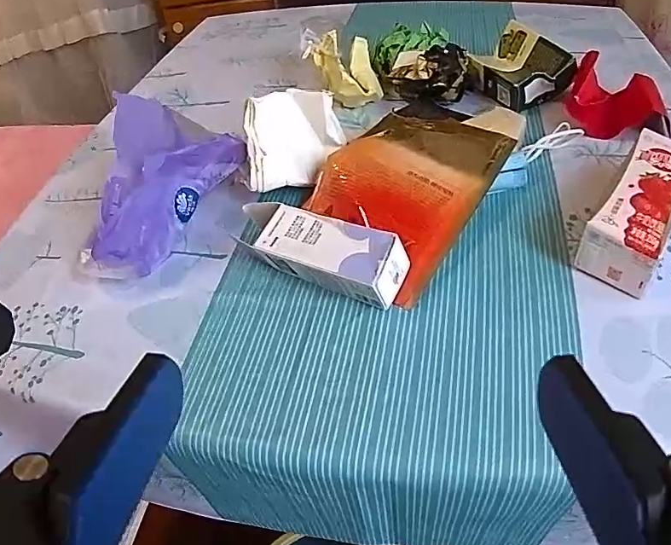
(1) Of the surface at [130, 3] and the surface at [91, 345], which one is farther from the camera?
Solution: the surface at [130, 3]
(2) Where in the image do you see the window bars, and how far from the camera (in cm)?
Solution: I can't tell, because I don't see any window bars.
